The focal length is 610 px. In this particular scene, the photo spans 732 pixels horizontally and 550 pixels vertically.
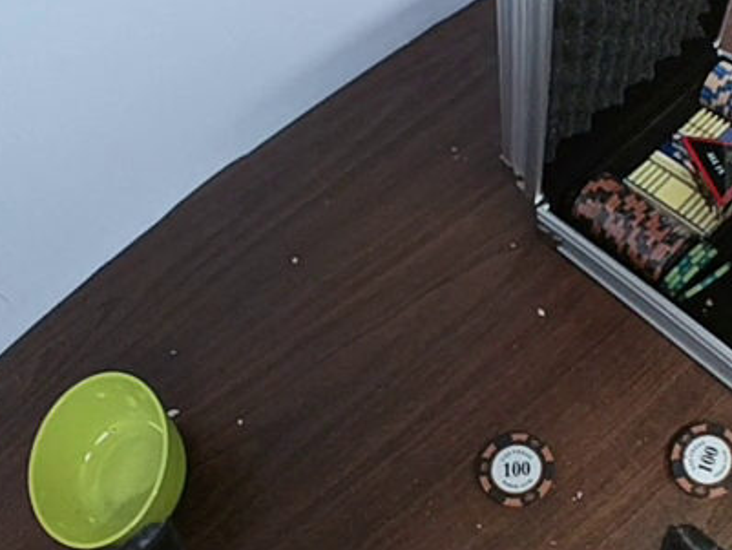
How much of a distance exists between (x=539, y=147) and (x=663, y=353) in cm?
13.8

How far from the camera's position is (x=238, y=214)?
0.489 m

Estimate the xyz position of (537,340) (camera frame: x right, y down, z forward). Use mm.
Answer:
(101, 39, 352)

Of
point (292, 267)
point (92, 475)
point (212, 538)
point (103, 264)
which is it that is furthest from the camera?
point (103, 264)

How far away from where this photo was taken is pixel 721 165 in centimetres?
33.4

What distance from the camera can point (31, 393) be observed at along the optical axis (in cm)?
45.7

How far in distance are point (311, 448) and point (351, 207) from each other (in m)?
0.182

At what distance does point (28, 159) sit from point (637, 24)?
1.434 ft

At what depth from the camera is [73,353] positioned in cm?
46.4

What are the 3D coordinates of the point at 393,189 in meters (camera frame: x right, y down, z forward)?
(0.020, -0.063, 0.451)

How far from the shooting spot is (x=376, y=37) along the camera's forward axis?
53.4cm

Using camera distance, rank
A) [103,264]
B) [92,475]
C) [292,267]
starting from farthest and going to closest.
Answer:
[103,264] → [292,267] → [92,475]

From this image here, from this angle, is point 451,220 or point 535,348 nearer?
point 535,348

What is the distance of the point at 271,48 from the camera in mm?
485

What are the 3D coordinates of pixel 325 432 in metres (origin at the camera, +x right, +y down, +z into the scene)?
(-0.025, 0.094, 0.362)

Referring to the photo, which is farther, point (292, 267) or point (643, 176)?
point (292, 267)

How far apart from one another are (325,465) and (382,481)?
3.7 centimetres

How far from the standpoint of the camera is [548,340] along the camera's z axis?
0.350 metres

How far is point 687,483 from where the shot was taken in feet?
0.899

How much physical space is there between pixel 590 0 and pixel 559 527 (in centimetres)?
26.7

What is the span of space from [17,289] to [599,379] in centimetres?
46.4

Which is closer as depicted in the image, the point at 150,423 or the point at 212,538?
the point at 212,538

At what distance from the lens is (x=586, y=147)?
36.3 cm
